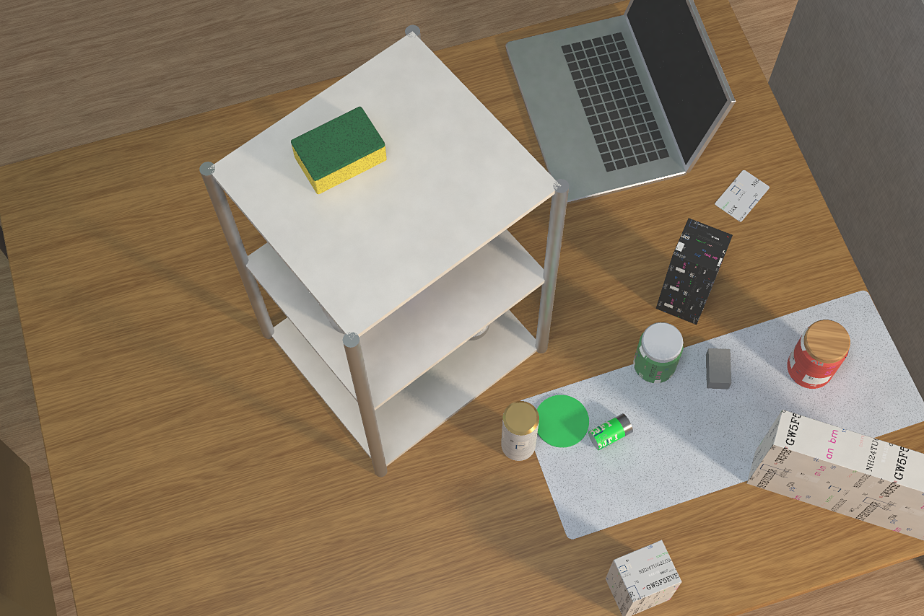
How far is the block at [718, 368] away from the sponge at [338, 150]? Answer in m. Roughly 0.77m.
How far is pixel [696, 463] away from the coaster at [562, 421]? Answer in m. Roughly 0.21m.
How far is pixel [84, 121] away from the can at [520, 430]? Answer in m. Roughly 1.69m.
